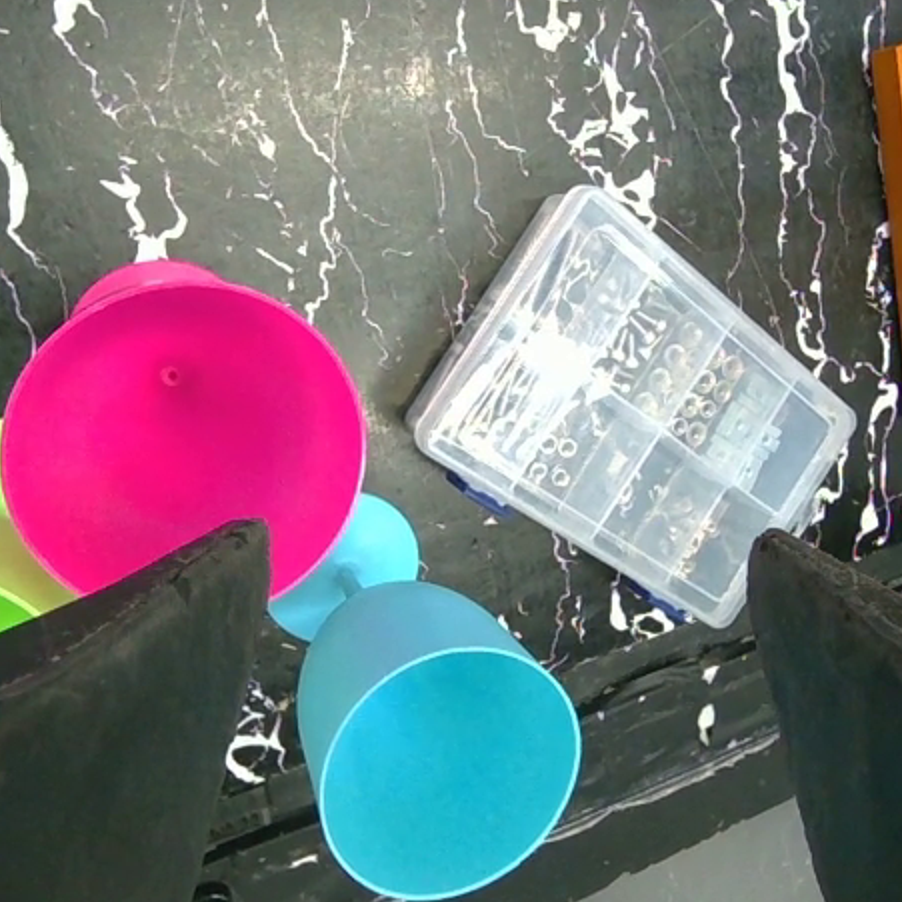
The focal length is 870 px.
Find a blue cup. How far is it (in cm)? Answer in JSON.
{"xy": [437, 719], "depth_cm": 31.5}
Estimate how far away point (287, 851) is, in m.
0.432
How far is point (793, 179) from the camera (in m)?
0.450
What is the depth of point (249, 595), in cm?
13.9
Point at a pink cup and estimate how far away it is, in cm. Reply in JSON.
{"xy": [183, 415], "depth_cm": 29.2}
